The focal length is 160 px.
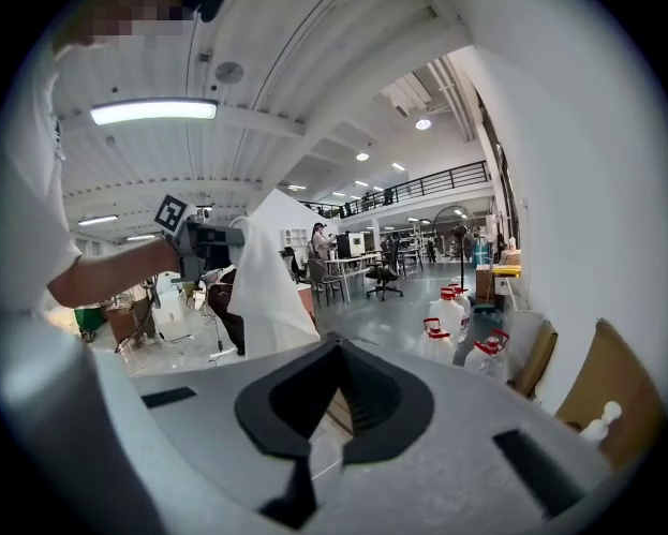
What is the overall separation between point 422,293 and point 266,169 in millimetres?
3738

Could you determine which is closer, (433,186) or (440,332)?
(440,332)

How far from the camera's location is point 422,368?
65 millimetres

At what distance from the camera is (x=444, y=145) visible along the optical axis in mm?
3933

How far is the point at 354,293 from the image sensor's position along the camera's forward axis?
129.83 inches

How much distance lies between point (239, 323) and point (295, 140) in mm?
2449

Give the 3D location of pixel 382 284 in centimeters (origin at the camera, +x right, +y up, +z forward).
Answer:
(96.2, -34.7, 312.9)

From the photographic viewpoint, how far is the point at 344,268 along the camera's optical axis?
9.796ft

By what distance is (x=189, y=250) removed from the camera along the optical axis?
225 millimetres

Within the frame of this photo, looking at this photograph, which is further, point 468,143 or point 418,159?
point 418,159

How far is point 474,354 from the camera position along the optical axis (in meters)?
0.659

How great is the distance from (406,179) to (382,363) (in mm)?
7044

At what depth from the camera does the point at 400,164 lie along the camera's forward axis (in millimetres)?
5210

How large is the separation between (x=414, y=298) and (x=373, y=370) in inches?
111.30

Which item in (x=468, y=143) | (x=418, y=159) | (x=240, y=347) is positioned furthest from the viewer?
(x=418, y=159)

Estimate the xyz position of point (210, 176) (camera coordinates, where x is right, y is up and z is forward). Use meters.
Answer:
(-2.349, 1.695, 2.350)

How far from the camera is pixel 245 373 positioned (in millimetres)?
64

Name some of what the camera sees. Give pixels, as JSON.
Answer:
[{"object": "strip lamp", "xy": [153, 112]}]
